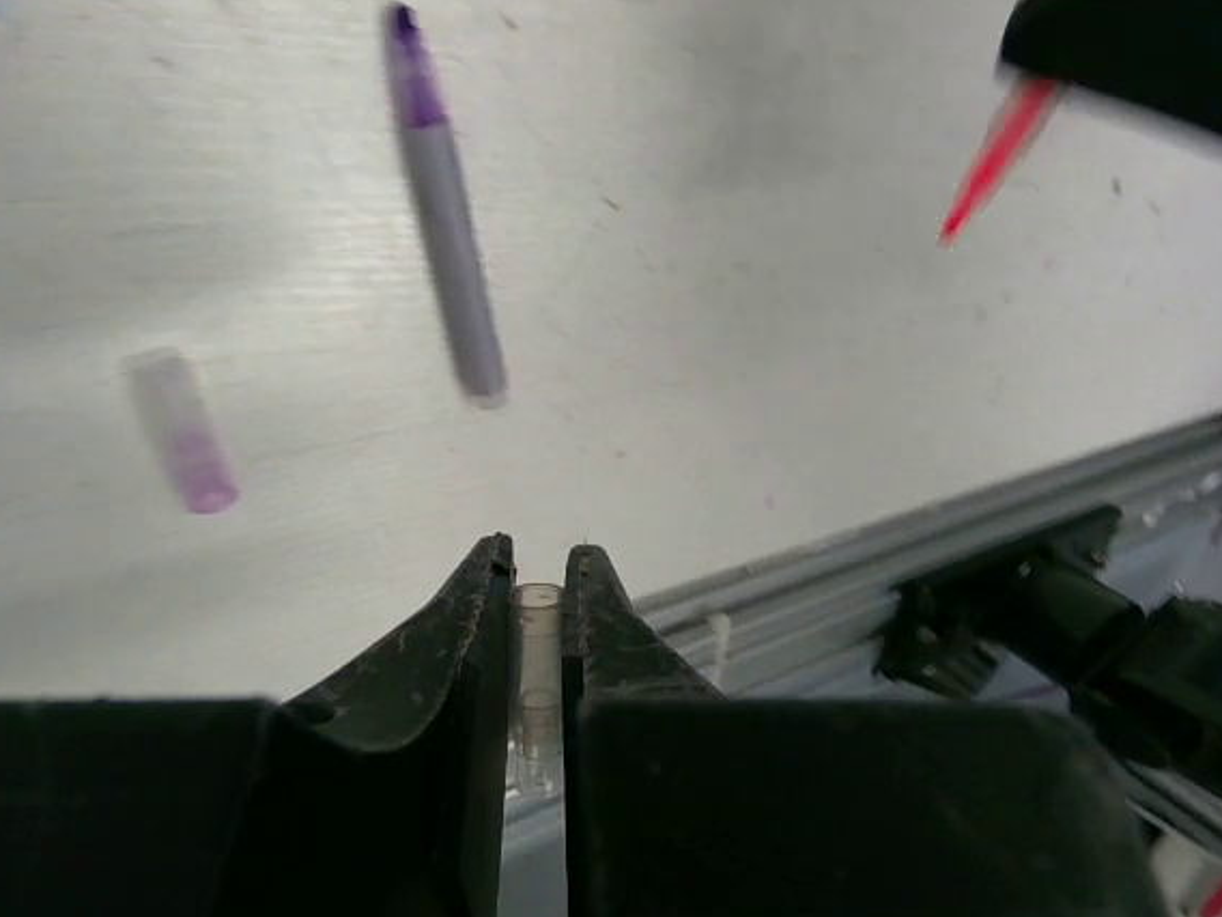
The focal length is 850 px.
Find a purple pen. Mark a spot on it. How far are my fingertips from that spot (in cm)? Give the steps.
Where the fingertips would meet: at (545, 562), depth ≈ 14.9 cm
Purple pen: at (427, 134), depth ≈ 20.4 cm
Forward = object depth - fingertip depth = 20.4 - 14.9 = 5.5 cm
Right of the fingertips ≈ -3.1 cm
Down from the fingertips ≈ -9.7 cm
Straight-line distance = √(forward² + right² + down²) = √(5.5² + (-3.1)² + (-9.7)²) = 11.6 cm
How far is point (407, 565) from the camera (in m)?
0.269
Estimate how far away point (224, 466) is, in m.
0.221
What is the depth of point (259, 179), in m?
0.194
